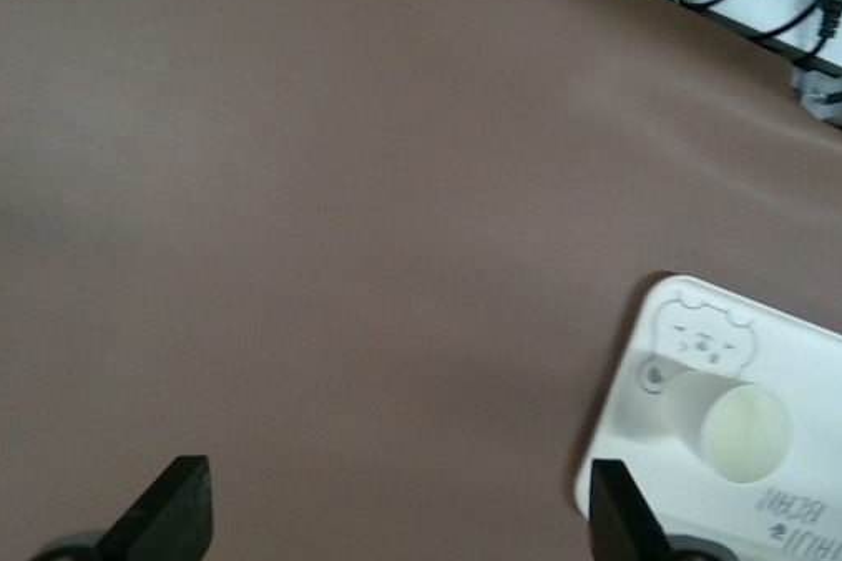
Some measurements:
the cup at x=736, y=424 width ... 0.066 m
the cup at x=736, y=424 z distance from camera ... 0.460 m
